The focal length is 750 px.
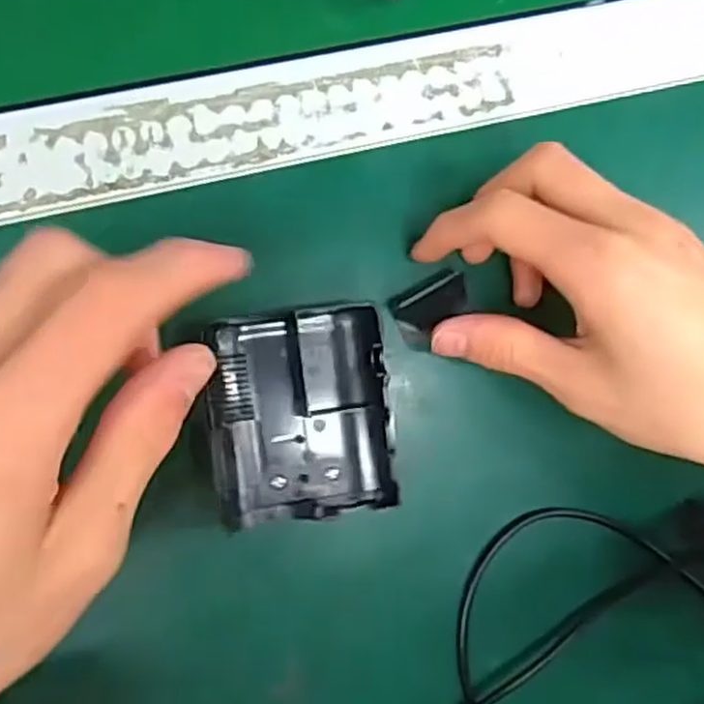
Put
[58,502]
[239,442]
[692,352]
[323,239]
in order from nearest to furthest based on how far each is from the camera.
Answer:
[58,502], [692,352], [239,442], [323,239]

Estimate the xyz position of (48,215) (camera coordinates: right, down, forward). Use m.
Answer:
(-0.117, -0.053, 0.285)

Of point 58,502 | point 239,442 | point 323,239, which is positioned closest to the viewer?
point 58,502

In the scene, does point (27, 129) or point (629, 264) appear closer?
point (629, 264)

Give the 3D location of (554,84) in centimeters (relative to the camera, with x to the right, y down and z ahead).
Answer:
(8.8, -11.7, 32.6)

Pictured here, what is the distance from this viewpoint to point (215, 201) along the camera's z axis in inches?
11.74

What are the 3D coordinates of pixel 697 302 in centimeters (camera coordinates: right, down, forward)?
(11.1, -1.6, 24.2)

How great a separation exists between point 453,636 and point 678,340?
156mm

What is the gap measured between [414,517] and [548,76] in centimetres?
19.9

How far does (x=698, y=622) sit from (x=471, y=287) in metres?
0.178

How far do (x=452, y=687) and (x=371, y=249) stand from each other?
0.184 meters

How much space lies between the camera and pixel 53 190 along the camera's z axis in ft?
0.929

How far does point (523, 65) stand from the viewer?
32.2 cm

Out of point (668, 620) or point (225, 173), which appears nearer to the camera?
point (225, 173)

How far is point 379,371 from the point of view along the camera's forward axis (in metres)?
0.285

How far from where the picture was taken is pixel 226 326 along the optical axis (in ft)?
0.905

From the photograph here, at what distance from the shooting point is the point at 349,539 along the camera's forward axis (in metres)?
0.319

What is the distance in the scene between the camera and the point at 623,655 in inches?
12.95

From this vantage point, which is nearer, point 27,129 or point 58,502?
point 58,502

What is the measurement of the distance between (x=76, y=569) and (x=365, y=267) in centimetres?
16.9

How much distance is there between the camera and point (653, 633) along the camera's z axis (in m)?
0.331

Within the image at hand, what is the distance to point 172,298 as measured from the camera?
0.618 ft

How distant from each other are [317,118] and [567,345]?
135 millimetres
